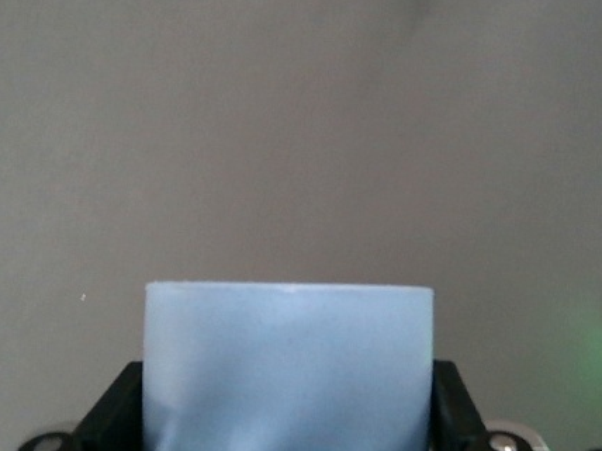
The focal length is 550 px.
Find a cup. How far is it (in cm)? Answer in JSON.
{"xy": [289, 391], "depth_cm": 12.0}
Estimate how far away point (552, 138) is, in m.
0.519
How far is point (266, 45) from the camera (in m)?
0.487
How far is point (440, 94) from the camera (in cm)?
50.4
